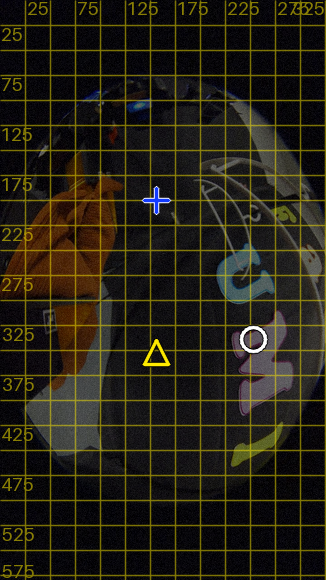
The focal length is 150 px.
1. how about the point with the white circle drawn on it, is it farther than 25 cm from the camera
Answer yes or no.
Yes.
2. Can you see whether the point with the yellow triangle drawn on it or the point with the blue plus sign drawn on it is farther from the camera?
The point with the blue plus sign drawn on it.
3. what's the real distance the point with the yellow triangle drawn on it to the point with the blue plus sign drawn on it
104.1 cm.
